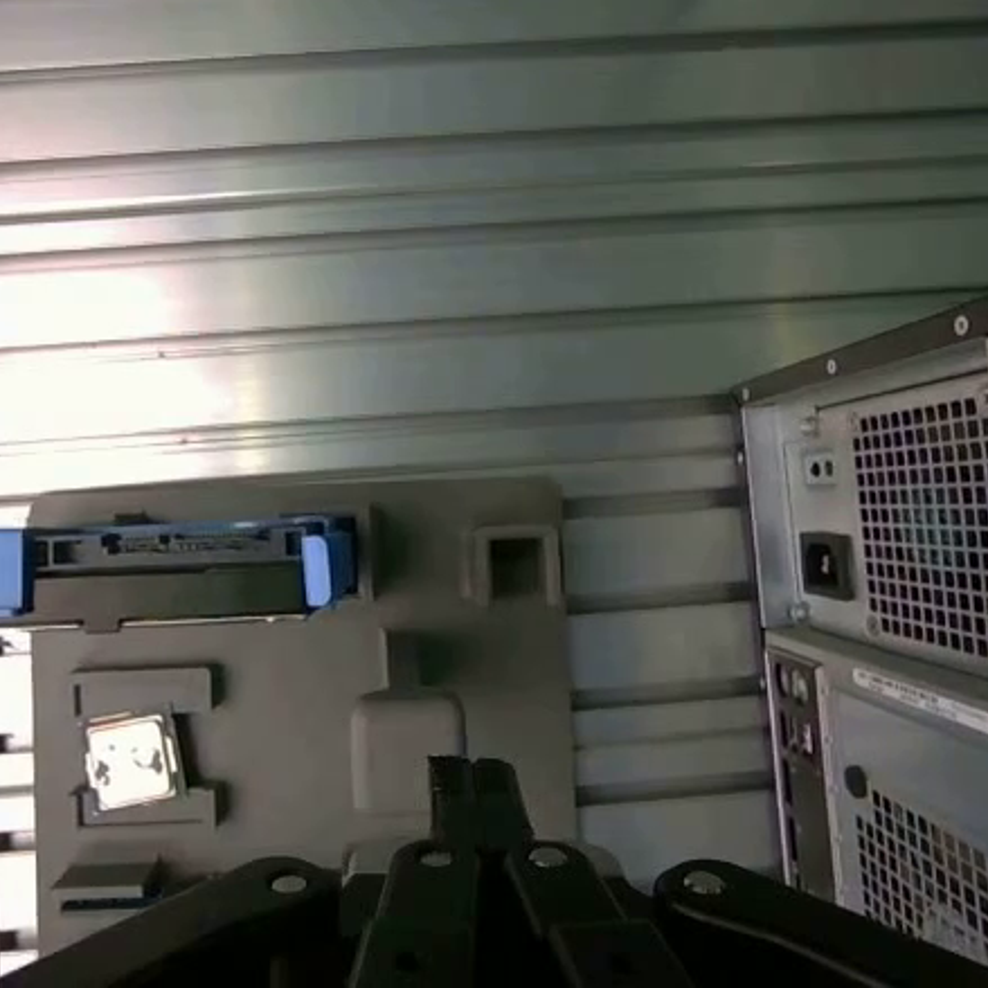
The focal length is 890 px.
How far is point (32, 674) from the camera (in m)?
0.359
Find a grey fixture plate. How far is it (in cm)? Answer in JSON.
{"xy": [446, 629], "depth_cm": 36.3}
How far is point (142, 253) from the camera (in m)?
0.374
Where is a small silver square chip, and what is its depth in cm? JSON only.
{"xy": [131, 764], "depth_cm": 34.3}
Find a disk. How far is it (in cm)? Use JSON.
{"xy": [122, 563], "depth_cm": 21.4}
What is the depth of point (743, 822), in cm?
36.9
